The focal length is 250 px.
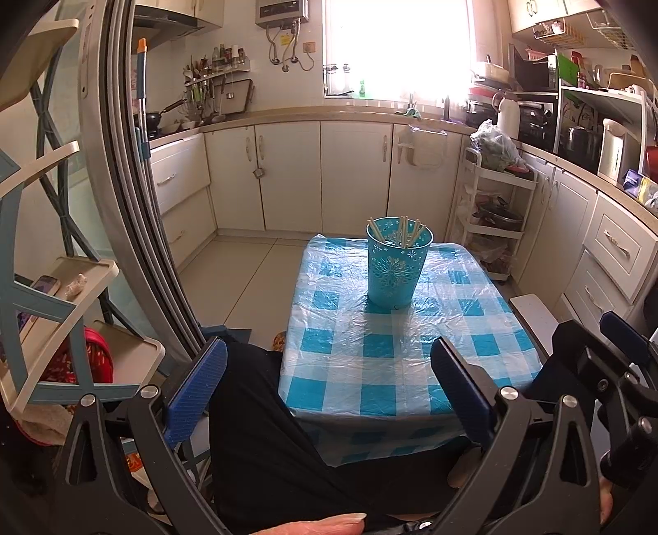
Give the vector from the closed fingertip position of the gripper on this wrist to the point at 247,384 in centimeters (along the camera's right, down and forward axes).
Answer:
(-11.1, 12.8, 18.4)

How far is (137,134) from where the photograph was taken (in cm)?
36.6

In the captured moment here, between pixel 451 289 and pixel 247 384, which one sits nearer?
pixel 247 384

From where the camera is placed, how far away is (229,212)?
1527 mm

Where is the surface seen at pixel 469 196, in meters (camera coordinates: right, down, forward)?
(0.681, -0.341, 1.034)

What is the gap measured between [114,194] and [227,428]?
1.180ft

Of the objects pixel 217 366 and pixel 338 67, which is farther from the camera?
pixel 338 67

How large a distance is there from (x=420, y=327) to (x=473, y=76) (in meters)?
1.71

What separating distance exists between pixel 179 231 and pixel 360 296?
114.6 centimetres

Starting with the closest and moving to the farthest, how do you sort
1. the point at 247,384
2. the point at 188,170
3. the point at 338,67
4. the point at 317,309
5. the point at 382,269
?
the point at 247,384, the point at 382,269, the point at 317,309, the point at 188,170, the point at 338,67

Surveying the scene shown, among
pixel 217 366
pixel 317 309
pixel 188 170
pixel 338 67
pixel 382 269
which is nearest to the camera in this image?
pixel 217 366

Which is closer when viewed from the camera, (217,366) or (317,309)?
(217,366)

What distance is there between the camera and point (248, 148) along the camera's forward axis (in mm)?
1259

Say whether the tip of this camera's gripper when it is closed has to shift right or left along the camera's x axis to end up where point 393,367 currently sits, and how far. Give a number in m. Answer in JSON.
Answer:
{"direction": "right", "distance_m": 0.112}

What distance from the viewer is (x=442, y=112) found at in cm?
140.5

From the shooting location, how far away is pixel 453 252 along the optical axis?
26.82 inches

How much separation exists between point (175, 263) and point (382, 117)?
133.7 cm

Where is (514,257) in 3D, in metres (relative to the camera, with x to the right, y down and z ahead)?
(1.010, -0.057, 1.088)

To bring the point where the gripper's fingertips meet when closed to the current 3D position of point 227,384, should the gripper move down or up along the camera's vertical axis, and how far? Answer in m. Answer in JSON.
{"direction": "down", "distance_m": 0.126}

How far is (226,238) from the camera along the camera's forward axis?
163.4cm

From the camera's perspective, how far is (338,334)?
18.08 inches

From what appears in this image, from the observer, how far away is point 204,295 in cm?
117.7

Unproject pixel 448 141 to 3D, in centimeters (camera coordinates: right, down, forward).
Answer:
(61.6, -63.8, 106.2)

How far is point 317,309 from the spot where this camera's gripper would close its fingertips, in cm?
38.6

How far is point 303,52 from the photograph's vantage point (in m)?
1.29

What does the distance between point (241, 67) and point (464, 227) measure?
180.1cm

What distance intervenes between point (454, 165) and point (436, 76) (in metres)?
0.83
